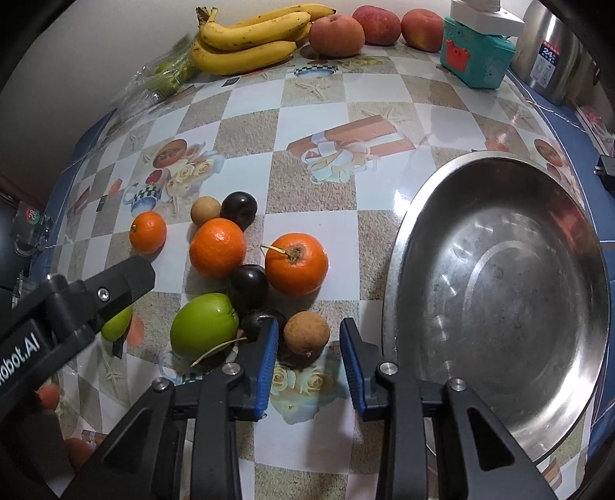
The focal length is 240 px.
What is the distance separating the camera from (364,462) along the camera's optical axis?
0.366 ft

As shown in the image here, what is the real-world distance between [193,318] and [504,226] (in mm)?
228

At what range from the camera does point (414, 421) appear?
51 millimetres

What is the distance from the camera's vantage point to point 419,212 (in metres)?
0.12

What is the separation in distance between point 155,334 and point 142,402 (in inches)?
5.06

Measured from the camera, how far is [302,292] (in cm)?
13.1

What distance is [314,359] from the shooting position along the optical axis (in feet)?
0.45

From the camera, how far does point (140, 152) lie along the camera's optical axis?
23.3 cm

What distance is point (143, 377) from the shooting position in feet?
0.50

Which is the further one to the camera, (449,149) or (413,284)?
(449,149)

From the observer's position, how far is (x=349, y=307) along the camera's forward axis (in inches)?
5.61

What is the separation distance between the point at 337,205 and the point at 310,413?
0.463 feet

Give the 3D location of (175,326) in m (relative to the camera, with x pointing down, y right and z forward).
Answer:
(0.038, -0.081, 0.126)

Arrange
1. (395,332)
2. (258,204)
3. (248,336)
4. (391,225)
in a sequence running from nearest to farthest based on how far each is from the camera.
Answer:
(395,332), (248,336), (391,225), (258,204)

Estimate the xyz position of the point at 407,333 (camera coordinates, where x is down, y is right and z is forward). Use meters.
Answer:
(0.037, 0.054, 0.113)

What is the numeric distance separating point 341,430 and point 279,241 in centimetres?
12.5

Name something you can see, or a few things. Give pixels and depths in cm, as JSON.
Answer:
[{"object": "small brown fruit", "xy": [306, 333], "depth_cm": 12.2}, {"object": "steel bowl", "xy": [500, 300], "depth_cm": 12.2}]

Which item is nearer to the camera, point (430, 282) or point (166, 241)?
point (430, 282)
